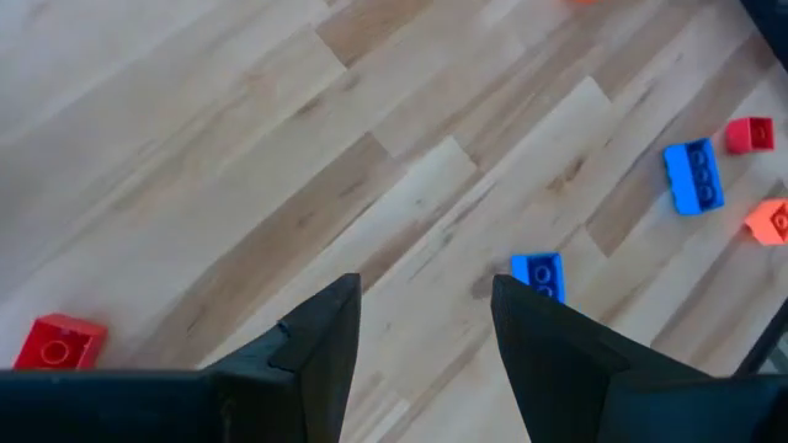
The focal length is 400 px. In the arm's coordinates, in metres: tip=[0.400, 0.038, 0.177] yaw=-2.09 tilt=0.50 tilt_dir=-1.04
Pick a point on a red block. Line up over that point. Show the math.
Red block: pixel (64, 342)
Spot straight below the gripper: (343, 270)
Gap right in the image ≈ -0.164 m
Gap up in the image ≈ -0.039 m
Image right, in the arm's axes = (cos(yaw), sin(yaw)) = (cos(-2.09), sin(-2.09)) = (-0.496, -0.868)
Image up, in the arm's axes = (-sin(yaw), cos(yaw)) = (0.868, -0.496)
Move = gap right × image right + gap up × image up = -0.164 × (-0.496, -0.868) + (-0.039) × (0.868, -0.496) = (0.047, 0.162) m
New position = tip + move = (0.400, 0.038) + (0.047, 0.162) = (0.447, 0.200) m
Distance to move = √(0.047² + 0.162²) = 0.169 m
Lined up already (within 0.02 m)? 0.169 ≥ 0.02, so no
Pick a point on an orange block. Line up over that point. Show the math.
Orange block: pixel (767, 220)
Spot straight below the gripper: (343, 270)
Gap right in the image ≈ 0.403 m
Gap up in the image ≈ 0.045 m
Image right, in the arm's axes = (cos(yaw), sin(yaw)) = (cos(-2.09), sin(-2.09)) = (-0.496, -0.868)
Image up, in the arm's axes = (-sin(yaw), cos(yaw)) = (0.868, -0.496)
Move = gap right × image right + gap up × image up = 0.403 × (-0.496, -0.868) + 0.045 × (0.868, -0.496) = (-0.161, -0.372) m
New position = tip + move = (0.400, 0.038) + (-0.161, -0.372) = (0.239, -0.334) m
Distance to move = √((-0.161)² + (-0.372)²) = 0.405 m
Lined up already (within 0.02 m)? 0.405 ≥ 0.02, so no
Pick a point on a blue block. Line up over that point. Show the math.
Blue block: pixel (691, 164)
Spot straight below the gripper: (343, 270)
Gap right in the image ≈ 0.311 m
Gap up in the image ≈ 0.095 m
Image right, in the arm's axes = (cos(yaw), sin(yaw)) = (cos(-2.09), sin(-2.09)) = (-0.496, -0.868)
Image up, in the arm's axes = (-sin(yaw), cos(yaw)) = (0.868, -0.496)
Move = gap right × image right + gap up × image up = 0.311 × (-0.496, -0.868) + 0.095 × (0.868, -0.496) = (-0.072, -0.317) m
New position = tip + move = (0.400, 0.038) + (-0.072, -0.317) = (0.328, -0.279) m
Distance to move = √((-0.072)² + (-0.317)²) = 0.325 m
Lined up already (within 0.02 m)? 0.325 ≥ 0.02, so no
